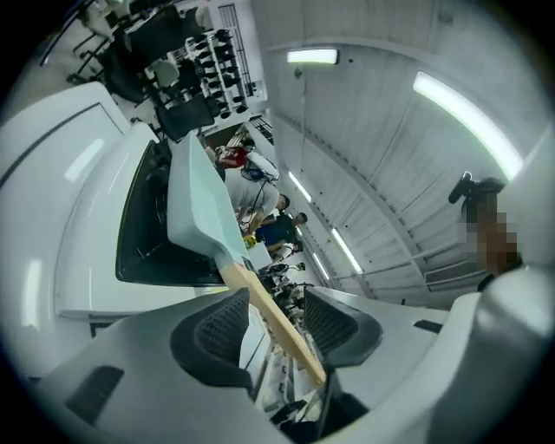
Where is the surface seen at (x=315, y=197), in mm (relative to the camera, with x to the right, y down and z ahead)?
(1209, -776, 3959)

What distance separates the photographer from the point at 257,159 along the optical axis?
1.181 m

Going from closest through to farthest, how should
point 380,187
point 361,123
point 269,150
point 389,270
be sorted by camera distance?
point 361,123, point 380,187, point 389,270, point 269,150

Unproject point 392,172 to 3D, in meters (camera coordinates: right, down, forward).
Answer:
(1.610, -0.696, 1.404)

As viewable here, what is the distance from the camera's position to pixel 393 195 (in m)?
1.548

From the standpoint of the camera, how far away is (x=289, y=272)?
10.145ft

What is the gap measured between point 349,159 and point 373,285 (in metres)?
3.083

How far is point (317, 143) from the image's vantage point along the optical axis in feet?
8.114

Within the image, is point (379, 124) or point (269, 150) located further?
point (269, 150)

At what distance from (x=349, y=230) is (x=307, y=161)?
2.125 metres

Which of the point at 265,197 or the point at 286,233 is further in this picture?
the point at 286,233

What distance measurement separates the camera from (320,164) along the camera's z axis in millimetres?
2912

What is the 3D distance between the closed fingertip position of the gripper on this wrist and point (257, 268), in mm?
1612

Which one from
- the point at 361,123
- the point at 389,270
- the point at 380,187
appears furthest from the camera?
the point at 389,270

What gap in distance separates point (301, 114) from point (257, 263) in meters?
3.265

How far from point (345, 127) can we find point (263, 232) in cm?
229.4

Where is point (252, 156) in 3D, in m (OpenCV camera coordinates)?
(-0.230, -0.638, 1.183)

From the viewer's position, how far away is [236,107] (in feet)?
7.797

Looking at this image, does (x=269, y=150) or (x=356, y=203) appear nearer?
(x=356, y=203)

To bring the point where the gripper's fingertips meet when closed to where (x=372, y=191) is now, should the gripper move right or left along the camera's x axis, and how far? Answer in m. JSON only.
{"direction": "right", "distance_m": 1.560}

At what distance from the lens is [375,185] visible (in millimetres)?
1800

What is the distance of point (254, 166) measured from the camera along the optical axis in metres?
1.198

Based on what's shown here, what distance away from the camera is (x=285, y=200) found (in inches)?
64.32

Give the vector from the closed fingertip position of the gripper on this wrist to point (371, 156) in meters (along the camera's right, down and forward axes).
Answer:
(1.433, -1.050, 1.499)

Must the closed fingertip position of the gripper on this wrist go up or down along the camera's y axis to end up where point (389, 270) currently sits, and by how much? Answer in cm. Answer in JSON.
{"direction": "down", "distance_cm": 94.2}

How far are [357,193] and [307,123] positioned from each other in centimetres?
194.2

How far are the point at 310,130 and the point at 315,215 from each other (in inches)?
96.93
